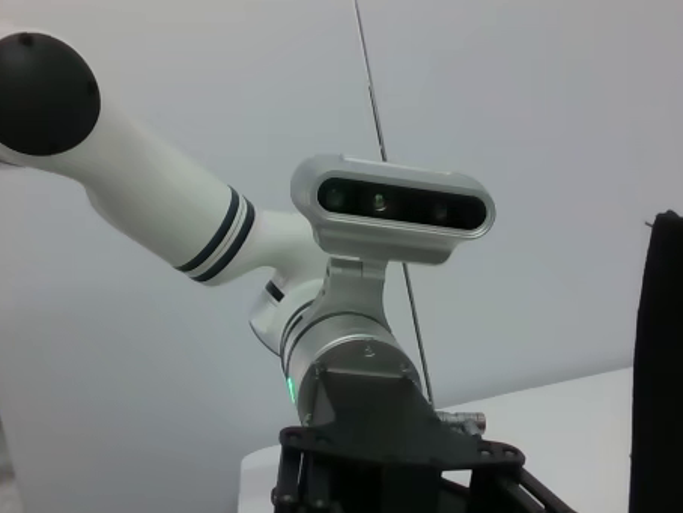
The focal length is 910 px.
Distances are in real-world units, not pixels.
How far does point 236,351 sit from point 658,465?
1.999ft

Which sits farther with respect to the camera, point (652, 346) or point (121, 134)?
point (121, 134)

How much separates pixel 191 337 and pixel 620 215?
1.402 ft

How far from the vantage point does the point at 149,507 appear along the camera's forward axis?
34.47 inches

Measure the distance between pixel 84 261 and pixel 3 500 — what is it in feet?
7.855

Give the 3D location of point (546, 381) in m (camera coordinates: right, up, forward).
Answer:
(0.202, -0.123, 0.892)

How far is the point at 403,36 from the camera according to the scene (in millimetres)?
852

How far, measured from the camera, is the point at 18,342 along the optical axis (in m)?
0.852

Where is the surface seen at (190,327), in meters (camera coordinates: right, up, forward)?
(-0.143, -0.067, 0.860)

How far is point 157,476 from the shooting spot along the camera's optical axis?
2.864 feet

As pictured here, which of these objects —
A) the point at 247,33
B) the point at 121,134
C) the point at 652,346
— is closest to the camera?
the point at 652,346

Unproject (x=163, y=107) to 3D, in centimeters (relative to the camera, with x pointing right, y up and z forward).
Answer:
(-16.4, 13.7, 84.6)

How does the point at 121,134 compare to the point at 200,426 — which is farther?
the point at 200,426

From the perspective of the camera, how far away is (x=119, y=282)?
2.794ft

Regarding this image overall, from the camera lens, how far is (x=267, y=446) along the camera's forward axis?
2.872ft

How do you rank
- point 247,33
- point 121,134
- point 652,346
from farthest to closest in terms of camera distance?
point 247,33 → point 121,134 → point 652,346

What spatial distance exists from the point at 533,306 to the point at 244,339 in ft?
0.923

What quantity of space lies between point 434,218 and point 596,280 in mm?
494

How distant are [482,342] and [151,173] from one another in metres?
0.473

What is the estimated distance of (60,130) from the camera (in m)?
0.445

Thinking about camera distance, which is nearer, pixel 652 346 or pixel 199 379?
pixel 652 346

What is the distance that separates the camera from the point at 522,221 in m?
0.876

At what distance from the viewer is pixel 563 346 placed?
0.889 m
